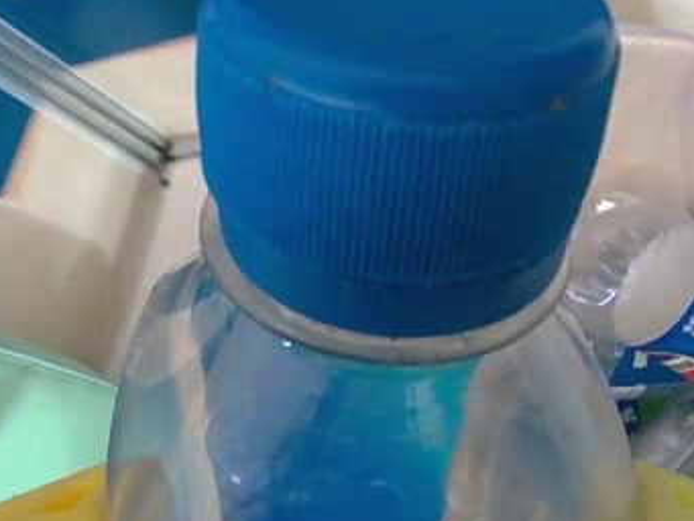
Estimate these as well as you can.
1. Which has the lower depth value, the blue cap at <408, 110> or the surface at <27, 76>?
The blue cap at <408, 110>
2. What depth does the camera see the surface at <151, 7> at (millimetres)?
671 mm
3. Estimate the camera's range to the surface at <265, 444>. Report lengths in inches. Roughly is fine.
3 in
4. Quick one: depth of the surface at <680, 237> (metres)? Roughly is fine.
0.32 m
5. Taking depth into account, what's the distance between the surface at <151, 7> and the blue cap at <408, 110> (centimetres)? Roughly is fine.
67 cm
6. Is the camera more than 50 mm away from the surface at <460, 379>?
Yes
